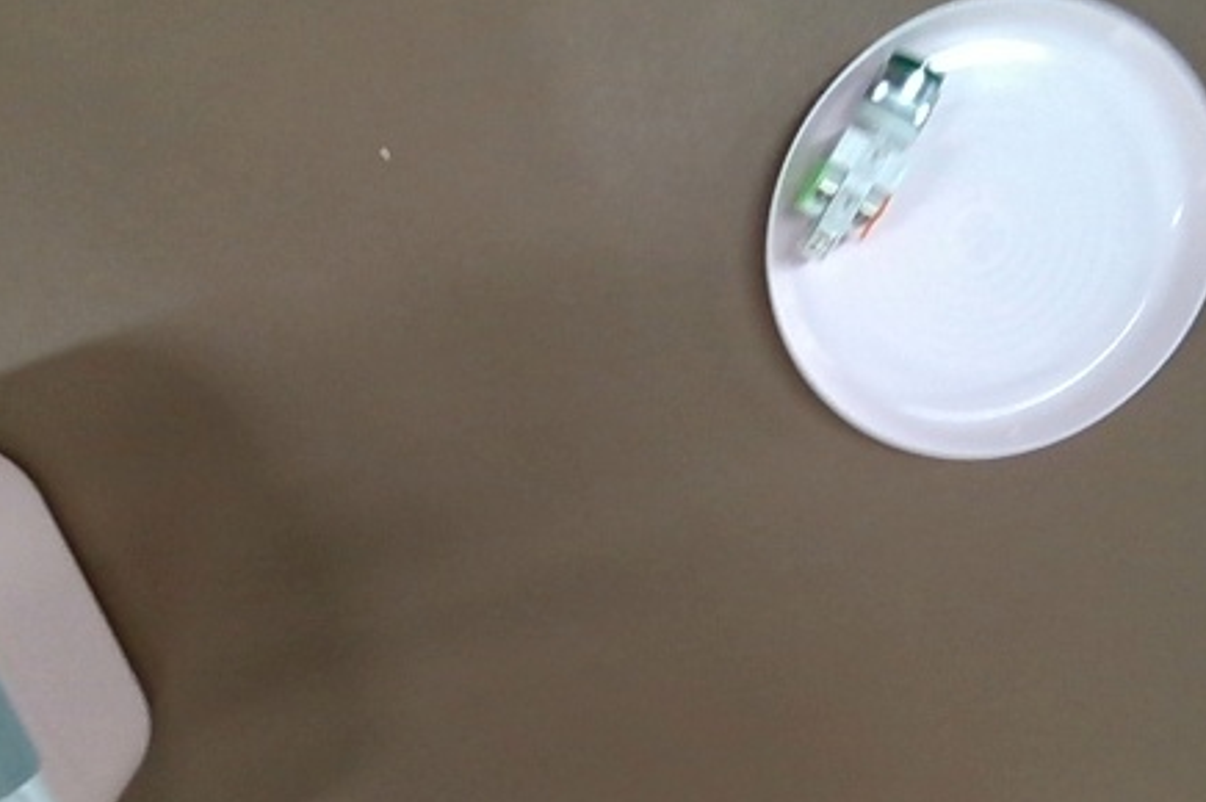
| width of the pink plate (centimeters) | 18.6 |
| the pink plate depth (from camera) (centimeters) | 45.2 |
